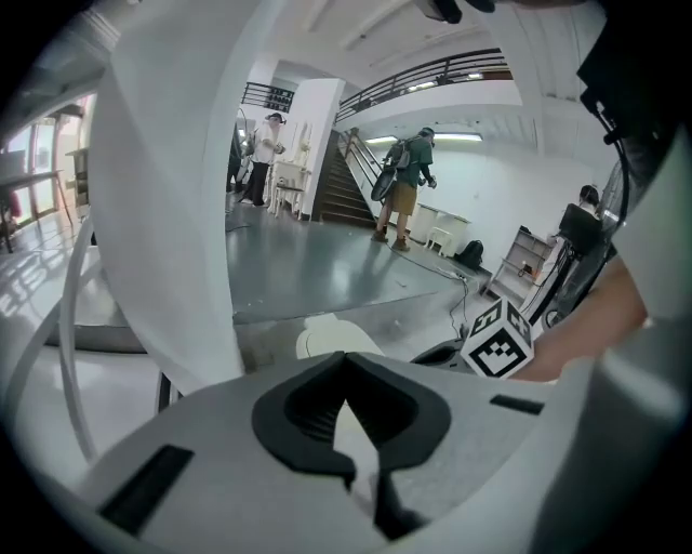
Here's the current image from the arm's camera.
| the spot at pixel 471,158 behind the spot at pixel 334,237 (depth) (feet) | 2 |
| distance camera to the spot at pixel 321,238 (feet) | 6 |
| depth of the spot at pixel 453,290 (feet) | 5 |
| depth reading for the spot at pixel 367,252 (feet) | 5 |
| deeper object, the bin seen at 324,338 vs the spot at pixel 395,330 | spot at pixel 395,330 |
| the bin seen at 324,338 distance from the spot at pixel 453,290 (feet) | 5 |
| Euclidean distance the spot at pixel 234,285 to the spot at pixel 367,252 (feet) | 4 |
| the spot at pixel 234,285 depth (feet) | 2 |
